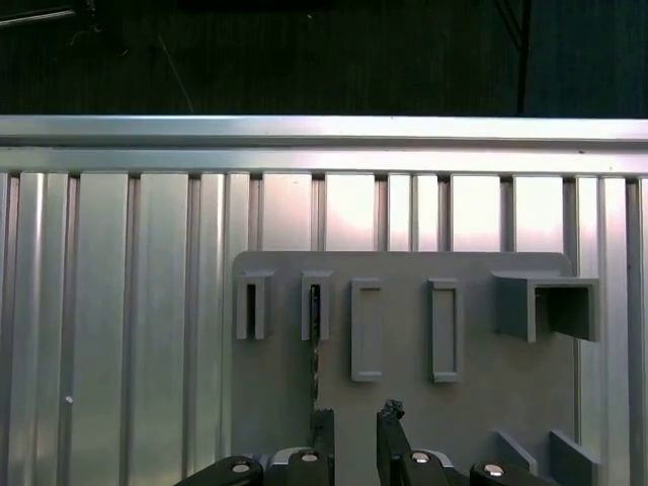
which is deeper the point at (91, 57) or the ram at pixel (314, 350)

point at (91, 57)

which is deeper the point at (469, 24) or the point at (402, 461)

point at (469, 24)

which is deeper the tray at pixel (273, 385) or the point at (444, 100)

point at (444, 100)

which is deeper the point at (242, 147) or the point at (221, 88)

point at (221, 88)

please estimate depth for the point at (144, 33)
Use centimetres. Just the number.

104.2

